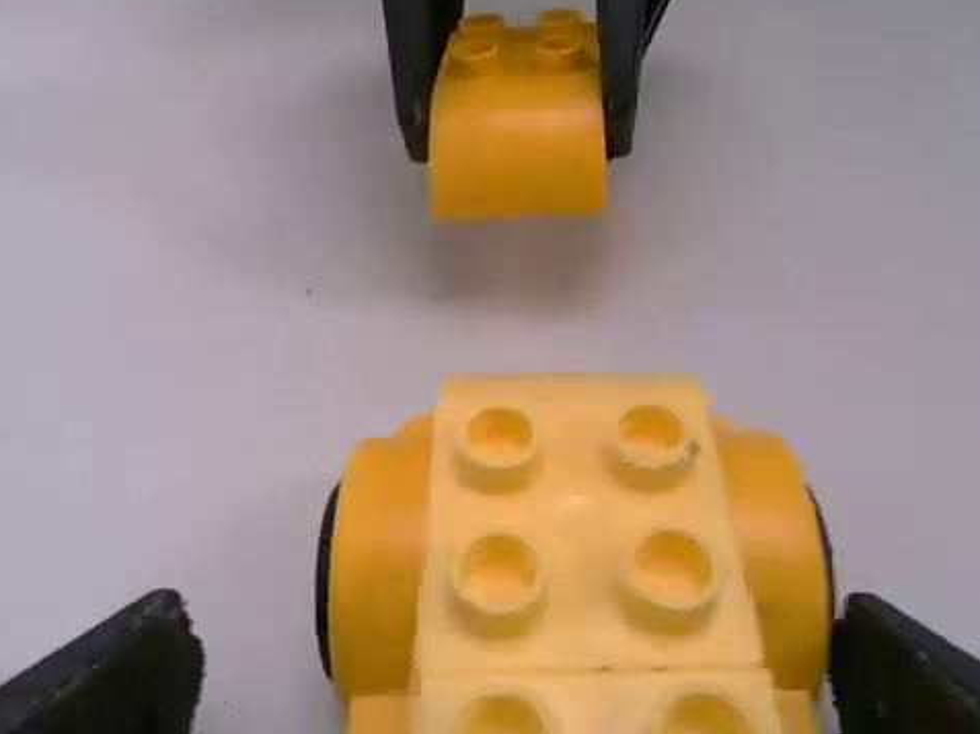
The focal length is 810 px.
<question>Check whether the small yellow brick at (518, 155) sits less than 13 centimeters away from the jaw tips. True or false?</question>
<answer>True.</answer>
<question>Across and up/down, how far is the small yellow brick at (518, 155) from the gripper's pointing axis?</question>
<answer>Right: 0.2 centimeters, up: 4.1 centimeters.</answer>
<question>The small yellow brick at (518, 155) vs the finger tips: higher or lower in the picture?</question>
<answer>Higher.</answer>
